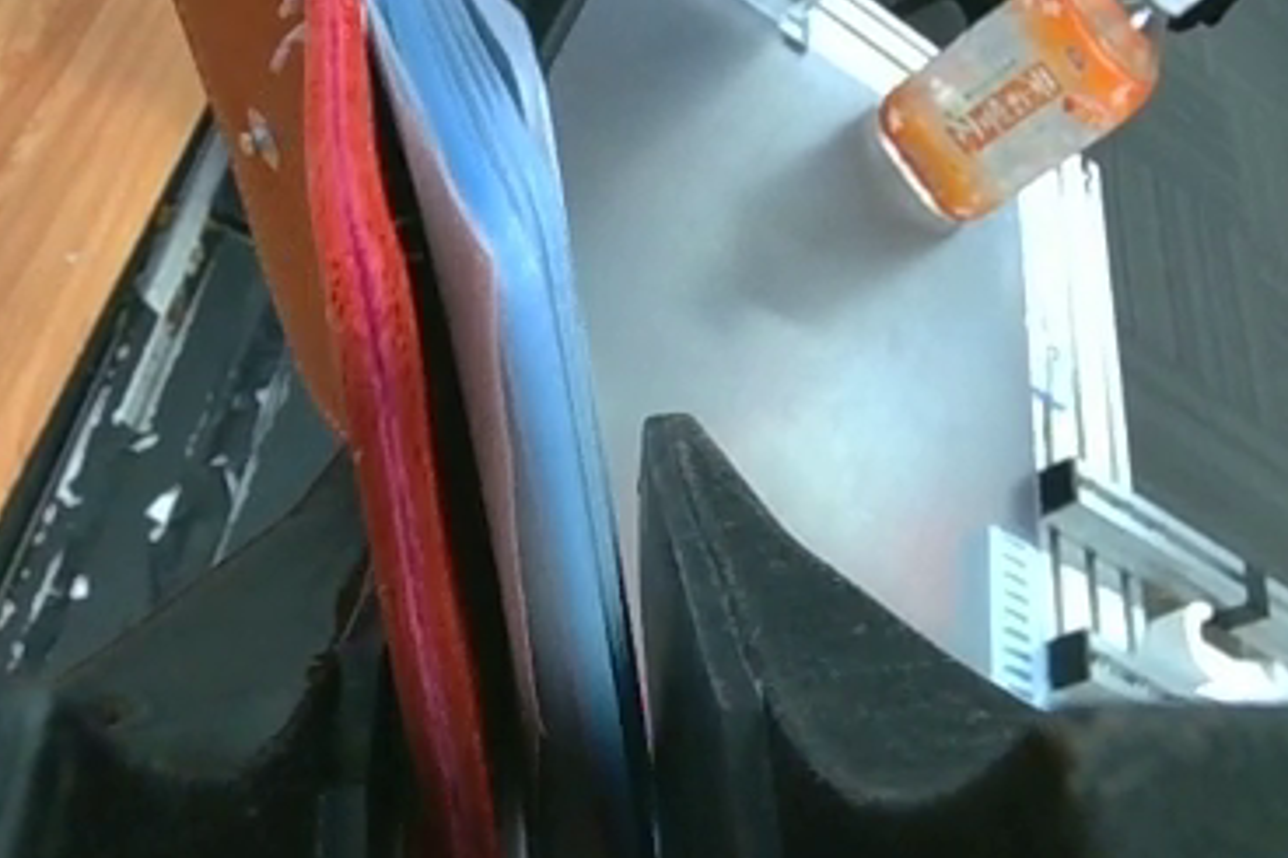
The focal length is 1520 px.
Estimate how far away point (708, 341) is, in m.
0.765
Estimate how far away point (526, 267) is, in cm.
9.5
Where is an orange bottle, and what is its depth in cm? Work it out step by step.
Pixel: (1023, 92)
Edges: (1002, 8), (1098, 137)
Size in the image = √((1098 − 1002)² + (137 − 8)²) = 161 px
True size ≈ 9.2 cm
Distance = focal length × true size / size in the image = 1520 × 9.2 / 161 = 86.9 cm
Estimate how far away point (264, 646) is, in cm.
8.3
